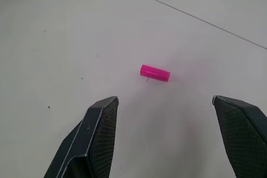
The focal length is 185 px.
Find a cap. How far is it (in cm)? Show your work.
Pixel: (155, 73)
Opposite edges: (140, 69), (169, 77)
Apparent size = sqrt((169 - 140)**2 + (77 - 69)**2) = 30 px
Real size ~ 2.8 cm
Depth = focal length * real size / apparent size = 185 * 2.8 / 30 = 17.3 cm
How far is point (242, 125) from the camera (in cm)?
7.2
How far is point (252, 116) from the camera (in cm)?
6.9
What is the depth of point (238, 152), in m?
0.075
